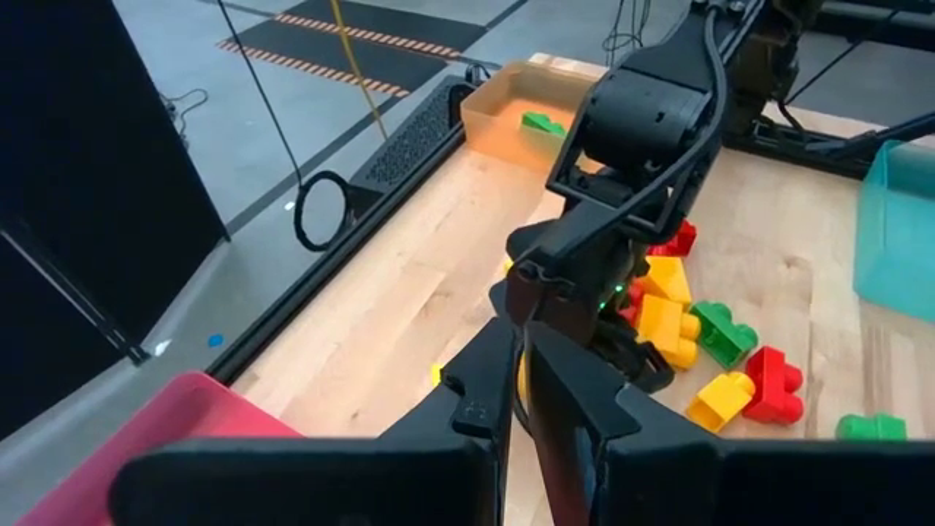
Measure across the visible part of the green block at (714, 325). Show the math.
True span ≈ 6.4 cm
Opposite edges: (693, 306), (745, 354)
Apparent span = √((745 − 693)² + (354 − 306)²) = 71 px
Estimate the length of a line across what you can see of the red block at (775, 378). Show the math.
True span ≈ 6.8 cm
Opposite edges: (771, 423), (778, 349)
Apparent span = √((778 − 771)² + (423 − 349)²) = 74 px
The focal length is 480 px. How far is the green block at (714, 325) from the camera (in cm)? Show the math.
Depth = focal length × true span ÷ apparent span = 480 × 6.4 ÷ 71 = 43.3 cm
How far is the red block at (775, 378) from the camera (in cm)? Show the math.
Depth = focal length × true span ÷ apparent span = 480 × 6.8 ÷ 74 = 44.1 cm
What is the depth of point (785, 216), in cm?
61.4
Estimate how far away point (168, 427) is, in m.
0.388
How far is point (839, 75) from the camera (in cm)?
254.3
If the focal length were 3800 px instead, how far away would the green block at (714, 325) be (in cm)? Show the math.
Depth = focal length × true span ÷ apparent span = 3800 × 6.4 ÷ 71 = 342.5 cm
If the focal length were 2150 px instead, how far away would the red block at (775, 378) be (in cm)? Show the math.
Depth = focal length × true span ÷ apparent span = 2150 × 6.8 ÷ 74 = 197.6 cm
